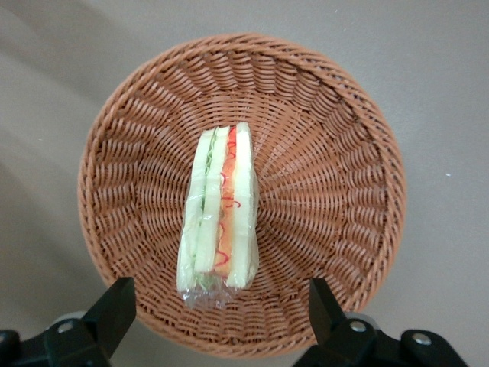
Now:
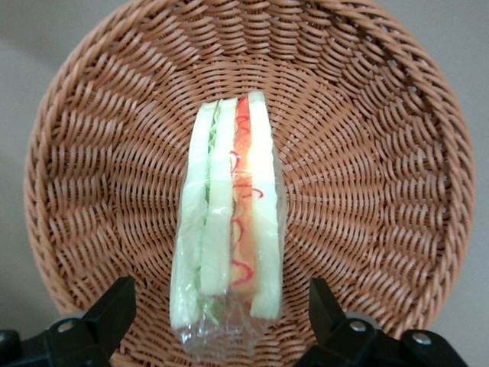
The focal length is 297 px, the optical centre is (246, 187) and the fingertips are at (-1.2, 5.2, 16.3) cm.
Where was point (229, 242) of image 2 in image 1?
[215, 238]
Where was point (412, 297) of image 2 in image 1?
[360, 277]
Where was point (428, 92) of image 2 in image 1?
[369, 127]
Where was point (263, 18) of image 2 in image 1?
[247, 67]
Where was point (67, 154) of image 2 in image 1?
[106, 170]
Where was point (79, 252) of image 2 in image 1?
[116, 241]
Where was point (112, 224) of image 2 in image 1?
[139, 219]
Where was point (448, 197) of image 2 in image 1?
[386, 204]
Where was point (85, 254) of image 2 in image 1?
[120, 242]
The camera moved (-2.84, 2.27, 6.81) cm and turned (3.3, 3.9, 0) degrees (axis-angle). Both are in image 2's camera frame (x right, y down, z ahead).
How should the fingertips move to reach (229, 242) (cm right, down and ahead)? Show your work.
Same point in image 1: (215, 238)
Lens distortion: small
With the camera's turn undone = (215, 238) rotated by (-3.3, -3.9, 0) degrees = (194, 256)
Parallax in x = 194 − 229 = -35 px
Pixels from centre = 194 − 246 = -52 px
Depth = (focal length × move right − pixels from centre × move ahead) / parallax = (297 × (-2.84) − (-52) × 6.81) / (-35) = (-843.48 − (-354.12)) / (-35) = -489.36 / (-35) = 14.0 cm
Right of the camera = (x − centre x) × depth / focal length = (229 − 246) × 14.0 / 297 = -0.8 cm
Down from the camera = (y − centre y) × depth / focal length = (242 − 187) × 14.0 / 297 = 2.6 cm
Offset = (right, down, depth) − fingertips = (-0.8, 2.6, 14.0) − (-1.2, 5.2, 16.3) = (0.4, -2.6, -2.3) cm
Between the fingers? no
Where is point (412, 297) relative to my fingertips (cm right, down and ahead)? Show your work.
Same point in image 1: (360, 277)
Lens distortion: small
With the camera's turn undone = (360, 277) rotated by (-3.3, -3.9, 0) degrees = (339, 294)
Parallax in x = 339 − 412 = -73 px
Pixels from centre = 339 − 246 = 93 px
Depth = (focal length × move right − pixels from centre × move ahead) / parallax = (297 × (-2.84) − 93 × 6.81) / (-73) = (-843.48 − 633.33) / (-73) = -1476.81 / (-73) = 20.2 cm
Right of the camera = (x − centre x) × depth / focal length = (412 − 246) × 20.2 / 297 = 11.3 cm
Down from the camera = (y − centre y) × depth / focal length = (297 − 187) × 20.2 / 297 = 7.5 cm
Offset = (right, down, depth) − fingertips = (11.3, 7.5, 20.2) − (-1.2, 5.2, 16.3) = (12.5, 2.3, 3.9) cm
Between the fingers? no
